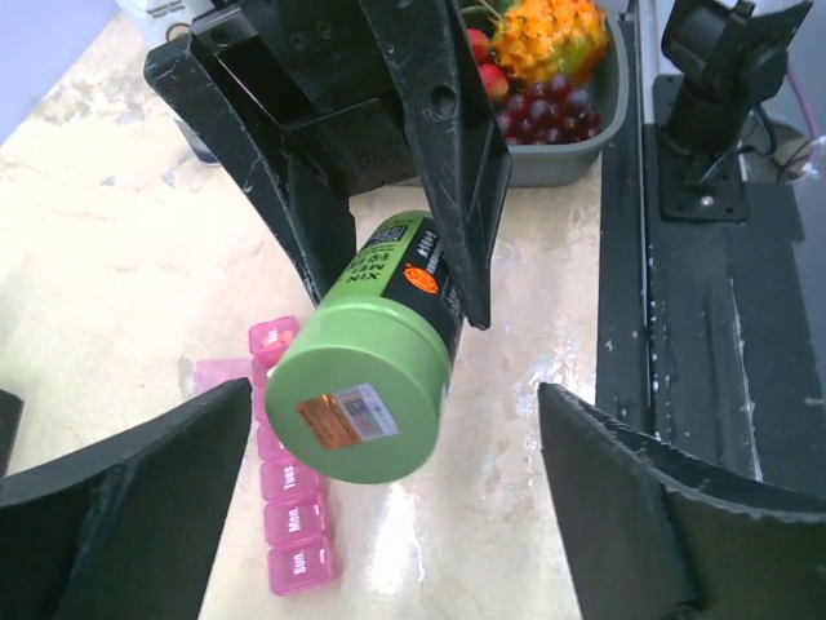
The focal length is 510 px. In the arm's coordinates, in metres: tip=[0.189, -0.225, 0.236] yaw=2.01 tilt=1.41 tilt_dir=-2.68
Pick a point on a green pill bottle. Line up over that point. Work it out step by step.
Green pill bottle: pixel (356, 388)
Going straight down, the gripper lands at: (393, 397)
Offset right in the image ≈ -0.006 m
Offset up in the image ≈ -0.005 m
Image right, in the arm's axes = (cos(yaw), sin(yaw)) = (cos(2.01), sin(2.01)) = (-0.425, 0.905)
Image up, in the arm's axes = (-sin(yaw), cos(yaw)) = (-0.905, -0.425)
Move = offset right · image right + offset up · image up = -0.006 · (-0.425, 0.905) + (-0.005) · (-0.905, -0.425) = (0.007, -0.003) m
Target = tip + move = (0.189, -0.225) + (0.007, -0.003) = (0.196, -0.228) m
Distance to move = √(0.007² + (-0.003)²) = 0.008 m
Lined up already (within 0.02 m)? 0.008 < 0.02, so yes
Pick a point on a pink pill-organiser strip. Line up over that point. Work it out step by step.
Pink pill-organiser strip: pixel (297, 526)
Going straight down, the gripper lands at: (393, 397)
Offset right in the image ≈ -0.098 m
Offset up in the image ≈ 0.001 m
Image right, in the arm's axes = (cos(yaw), sin(yaw)) = (cos(2.01), sin(2.01)) = (-0.425, 0.905)
Image up, in the arm's axes = (-sin(yaw), cos(yaw)) = (-0.905, -0.425)
Move = offset right · image right + offset up · image up = -0.098 · (-0.425, 0.905) + 0.001 · (-0.905, -0.425) = (0.041, -0.089) m
Target = tip + move = (0.189, -0.225) + (0.041, -0.089) = (0.230, -0.314) m
Distance to move = √(0.041² + (-0.089)²) = 0.098 m
Lined up already (within 0.02 m)? 0.098 ≥ 0.02, so no
